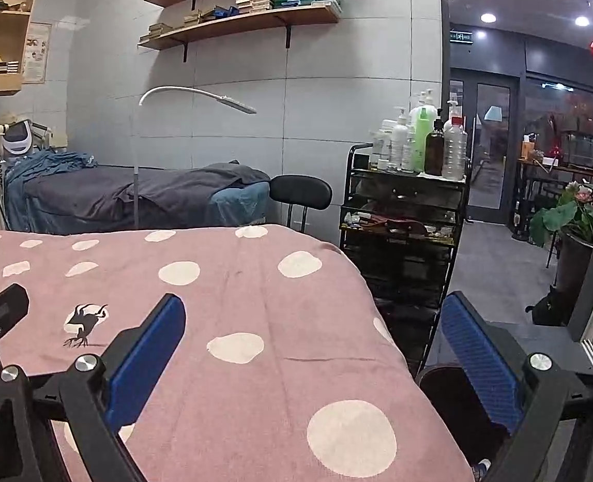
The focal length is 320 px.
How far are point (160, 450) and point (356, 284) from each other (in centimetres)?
34.9

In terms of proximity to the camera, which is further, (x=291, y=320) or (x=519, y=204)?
(x=519, y=204)

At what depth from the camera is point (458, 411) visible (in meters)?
0.526

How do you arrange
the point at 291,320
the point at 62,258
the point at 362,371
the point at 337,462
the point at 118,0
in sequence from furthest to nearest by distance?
the point at 118,0
the point at 62,258
the point at 291,320
the point at 362,371
the point at 337,462

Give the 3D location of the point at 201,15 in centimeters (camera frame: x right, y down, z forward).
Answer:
(-50.7, -112.9, 127.1)

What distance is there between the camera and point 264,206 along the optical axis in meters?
1.351

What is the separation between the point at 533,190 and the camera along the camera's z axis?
333.2 cm

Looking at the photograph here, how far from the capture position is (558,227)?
1.482 metres

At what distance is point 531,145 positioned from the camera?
3.189 metres

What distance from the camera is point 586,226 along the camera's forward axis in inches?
55.80

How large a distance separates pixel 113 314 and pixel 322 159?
4.025 feet

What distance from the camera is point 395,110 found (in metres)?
1.231

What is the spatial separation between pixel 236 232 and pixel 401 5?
4.052 ft

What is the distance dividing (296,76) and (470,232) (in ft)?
10.087

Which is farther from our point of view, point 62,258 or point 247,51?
point 247,51

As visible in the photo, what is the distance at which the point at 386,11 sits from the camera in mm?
1092

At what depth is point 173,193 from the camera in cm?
99.8

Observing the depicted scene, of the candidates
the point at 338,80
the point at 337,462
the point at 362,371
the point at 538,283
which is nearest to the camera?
the point at 337,462

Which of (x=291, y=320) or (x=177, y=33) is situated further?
(x=177, y=33)

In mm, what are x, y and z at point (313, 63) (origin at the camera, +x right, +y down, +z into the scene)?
(71, -815, 1304)

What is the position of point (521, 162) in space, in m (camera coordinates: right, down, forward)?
(2.943, -0.956, 3.308)

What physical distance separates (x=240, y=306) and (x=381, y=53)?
1.249m

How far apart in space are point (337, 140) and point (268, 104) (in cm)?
39.6
